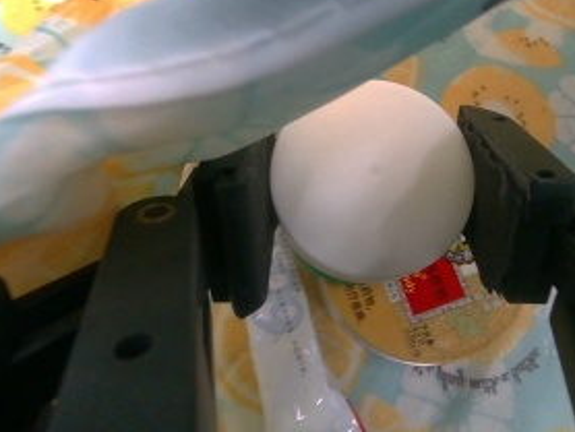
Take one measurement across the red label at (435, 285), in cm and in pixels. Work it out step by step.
Actual size: about 1.8 cm
Endpoints: (406, 298), (457, 276)
Size in pixels = sqrt((457 - 406)^2 + (298 - 276)^2) = 56 px
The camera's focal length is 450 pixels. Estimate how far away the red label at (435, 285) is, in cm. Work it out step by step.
Distance = focal length * actual size / size in pixels = 450 * 1.8 / 56 = 14.5 cm
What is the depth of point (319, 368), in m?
0.134
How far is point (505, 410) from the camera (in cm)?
14.8
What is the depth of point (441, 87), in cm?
18.8
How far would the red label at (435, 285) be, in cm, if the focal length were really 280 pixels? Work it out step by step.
Distance = focal length * actual size / size in pixels = 280 * 1.8 / 56 = 9.0 cm
